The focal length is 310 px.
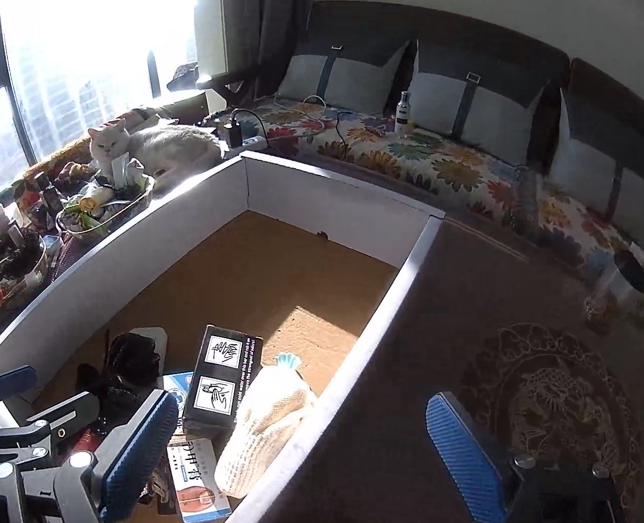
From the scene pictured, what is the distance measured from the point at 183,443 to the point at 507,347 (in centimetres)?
37.8

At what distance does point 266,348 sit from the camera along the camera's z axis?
1.044 ft

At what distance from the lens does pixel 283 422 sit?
0.183 meters

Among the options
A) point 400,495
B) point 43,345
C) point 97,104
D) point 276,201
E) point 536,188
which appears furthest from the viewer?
point 97,104

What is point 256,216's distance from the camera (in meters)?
0.495

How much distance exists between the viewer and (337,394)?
7.32 inches

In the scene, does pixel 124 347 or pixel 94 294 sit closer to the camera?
pixel 124 347

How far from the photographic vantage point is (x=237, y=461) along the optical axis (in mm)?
173

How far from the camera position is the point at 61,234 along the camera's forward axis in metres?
0.553

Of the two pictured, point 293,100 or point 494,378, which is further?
point 293,100

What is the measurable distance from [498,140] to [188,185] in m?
1.119

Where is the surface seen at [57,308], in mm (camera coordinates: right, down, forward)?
(-288, 40, 249)

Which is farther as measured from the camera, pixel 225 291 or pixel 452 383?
pixel 225 291

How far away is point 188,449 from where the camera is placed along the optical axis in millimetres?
206

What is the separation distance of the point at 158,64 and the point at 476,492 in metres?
3.652

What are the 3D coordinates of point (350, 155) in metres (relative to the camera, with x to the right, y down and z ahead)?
(0.092, -0.335, 0.941)

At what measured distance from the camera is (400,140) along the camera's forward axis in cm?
102.4

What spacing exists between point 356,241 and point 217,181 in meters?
0.215

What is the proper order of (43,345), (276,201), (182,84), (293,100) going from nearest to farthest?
(43,345) < (276,201) < (293,100) < (182,84)

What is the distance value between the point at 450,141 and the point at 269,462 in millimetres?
1221

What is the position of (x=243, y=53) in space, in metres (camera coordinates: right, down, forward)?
(-0.392, -1.152, 1.390)

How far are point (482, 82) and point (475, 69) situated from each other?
0.065 m

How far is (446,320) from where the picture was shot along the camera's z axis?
1.196 feet
